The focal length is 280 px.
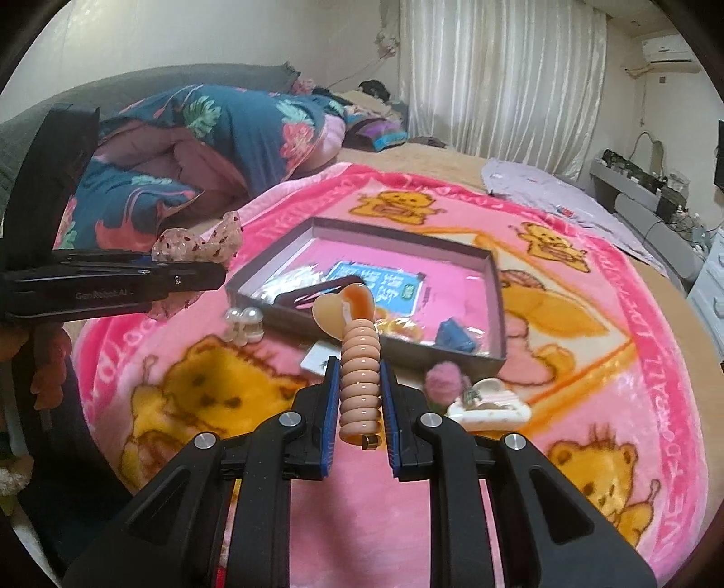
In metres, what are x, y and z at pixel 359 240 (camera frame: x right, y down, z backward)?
(0.000, -0.092, -0.444)

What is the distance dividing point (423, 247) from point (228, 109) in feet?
1.590

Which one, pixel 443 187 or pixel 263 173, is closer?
pixel 263 173

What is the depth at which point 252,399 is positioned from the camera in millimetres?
220

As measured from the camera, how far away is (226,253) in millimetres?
180

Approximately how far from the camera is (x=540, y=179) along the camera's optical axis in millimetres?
1155

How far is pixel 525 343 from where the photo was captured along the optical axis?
286mm

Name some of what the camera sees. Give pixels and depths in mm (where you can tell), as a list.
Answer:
- floral duvet [226, 126]: 445 mm
- bed [452, 158]: 1237 mm
- pink teddy-bear blanket [588, 325]: 306 mm
- white curtain [497, 68]

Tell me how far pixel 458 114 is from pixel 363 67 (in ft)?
3.447

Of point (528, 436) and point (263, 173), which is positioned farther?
point (263, 173)

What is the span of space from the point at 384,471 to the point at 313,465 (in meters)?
0.144

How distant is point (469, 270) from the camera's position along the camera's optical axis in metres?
0.401

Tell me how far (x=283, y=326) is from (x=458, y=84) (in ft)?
9.033

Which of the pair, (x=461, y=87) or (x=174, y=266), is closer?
(x=174, y=266)

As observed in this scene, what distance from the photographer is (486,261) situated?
1.274 feet

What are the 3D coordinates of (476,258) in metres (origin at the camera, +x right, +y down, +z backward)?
(0.179, -0.060, -0.395)

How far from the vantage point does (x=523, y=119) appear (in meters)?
1.848

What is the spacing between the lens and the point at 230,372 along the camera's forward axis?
0.238m
